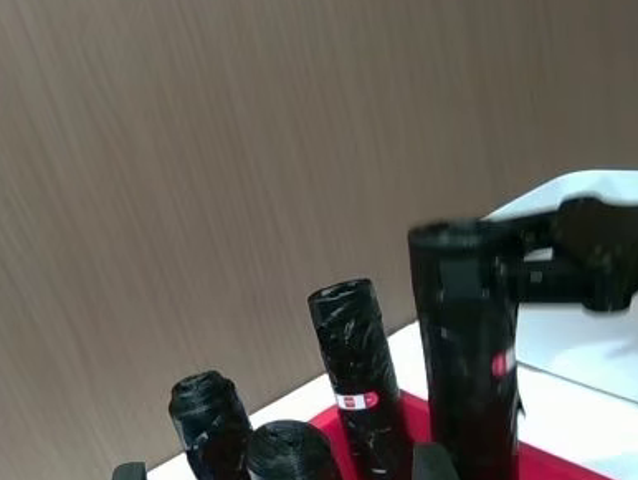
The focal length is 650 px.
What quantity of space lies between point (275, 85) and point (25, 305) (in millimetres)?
286

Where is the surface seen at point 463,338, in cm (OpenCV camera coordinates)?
(7.2, 4.9, 33.3)

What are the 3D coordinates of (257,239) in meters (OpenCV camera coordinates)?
(-0.058, 0.000, 0.600)

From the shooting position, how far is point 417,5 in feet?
2.145

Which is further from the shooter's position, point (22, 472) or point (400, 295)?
point (400, 295)

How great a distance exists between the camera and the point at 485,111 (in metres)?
0.721

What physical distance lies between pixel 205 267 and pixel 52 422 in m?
0.185

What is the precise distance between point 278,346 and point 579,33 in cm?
49.8

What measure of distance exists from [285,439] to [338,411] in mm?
180

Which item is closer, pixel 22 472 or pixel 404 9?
pixel 22 472

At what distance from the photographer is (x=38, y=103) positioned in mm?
486

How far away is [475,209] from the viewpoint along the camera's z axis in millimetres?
738

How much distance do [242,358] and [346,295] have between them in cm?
21.5

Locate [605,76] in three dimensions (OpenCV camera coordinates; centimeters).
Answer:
(33.9, -19.3, 81.6)

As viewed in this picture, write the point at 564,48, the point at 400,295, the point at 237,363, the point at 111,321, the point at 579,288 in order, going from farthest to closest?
the point at 564,48
the point at 400,295
the point at 237,363
the point at 111,321
the point at 579,288

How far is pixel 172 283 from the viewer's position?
0.562 m

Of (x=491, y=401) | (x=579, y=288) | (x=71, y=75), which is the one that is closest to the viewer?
(x=579, y=288)

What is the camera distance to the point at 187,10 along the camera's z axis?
53.7cm

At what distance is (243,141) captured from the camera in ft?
1.901

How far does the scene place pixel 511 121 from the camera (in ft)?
2.442

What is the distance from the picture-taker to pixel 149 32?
1.716 ft

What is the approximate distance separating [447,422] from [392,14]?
0.425 metres

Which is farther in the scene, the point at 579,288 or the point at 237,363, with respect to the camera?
the point at 237,363
